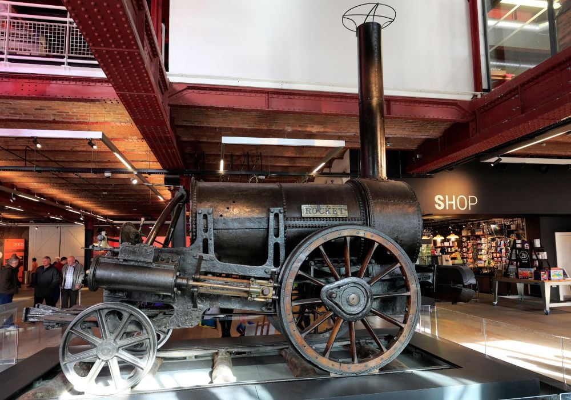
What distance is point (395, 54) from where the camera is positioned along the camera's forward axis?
317 inches

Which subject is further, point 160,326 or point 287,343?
point 287,343

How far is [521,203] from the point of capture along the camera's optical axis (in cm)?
1103

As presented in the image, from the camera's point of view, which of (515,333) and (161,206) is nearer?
(515,333)

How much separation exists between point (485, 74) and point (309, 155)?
4.49 m

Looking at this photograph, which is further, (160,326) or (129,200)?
(129,200)

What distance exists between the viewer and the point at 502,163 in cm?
1078

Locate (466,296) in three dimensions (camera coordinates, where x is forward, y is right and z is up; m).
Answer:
(3.78, 1.69, -0.91)

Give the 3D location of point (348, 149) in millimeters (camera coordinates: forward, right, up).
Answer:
(10320, 1598, 1292)

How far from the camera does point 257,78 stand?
24.3 feet

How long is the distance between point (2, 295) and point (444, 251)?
47.1 ft

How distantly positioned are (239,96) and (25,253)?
23.7 m

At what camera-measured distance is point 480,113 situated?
309 inches

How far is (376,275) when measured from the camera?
371 cm

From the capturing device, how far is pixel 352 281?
3354mm

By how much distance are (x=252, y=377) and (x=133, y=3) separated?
13.1 ft

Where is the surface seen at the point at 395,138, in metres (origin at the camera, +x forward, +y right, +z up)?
(9.40, 2.57, 1.44)

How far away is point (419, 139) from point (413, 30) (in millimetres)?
2495

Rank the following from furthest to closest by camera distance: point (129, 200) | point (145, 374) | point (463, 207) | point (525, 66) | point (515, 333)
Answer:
point (129, 200)
point (463, 207)
point (525, 66)
point (515, 333)
point (145, 374)

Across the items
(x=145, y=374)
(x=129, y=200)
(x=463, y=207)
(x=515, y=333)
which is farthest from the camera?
(x=129, y=200)

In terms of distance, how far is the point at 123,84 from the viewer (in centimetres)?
531

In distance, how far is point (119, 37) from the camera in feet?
13.9

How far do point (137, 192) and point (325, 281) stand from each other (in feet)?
43.5
